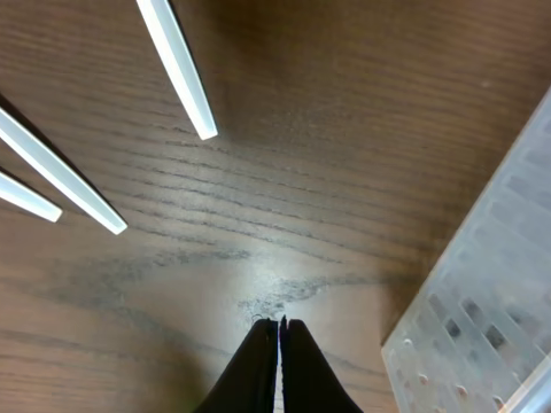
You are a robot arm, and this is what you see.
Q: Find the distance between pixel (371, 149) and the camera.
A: It's roughly 17.2 centimetres from the lens.
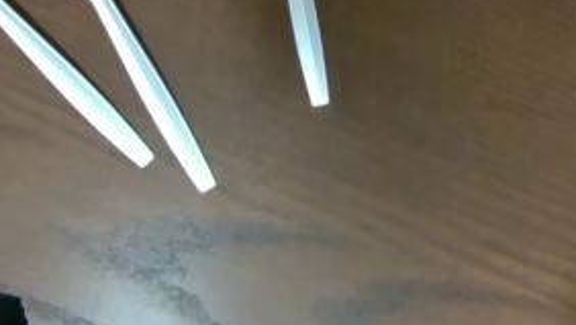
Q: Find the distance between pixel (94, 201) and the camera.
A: It's roughly 30.2 centimetres from the lens.
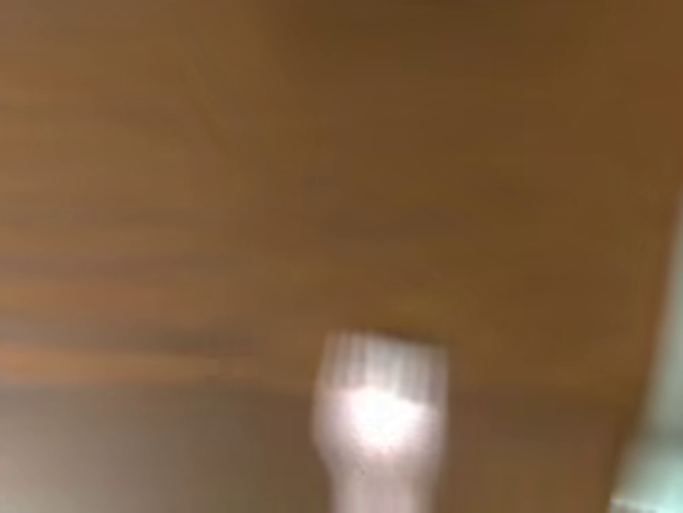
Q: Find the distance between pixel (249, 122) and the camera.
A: It's roughly 34.5 centimetres from the lens.
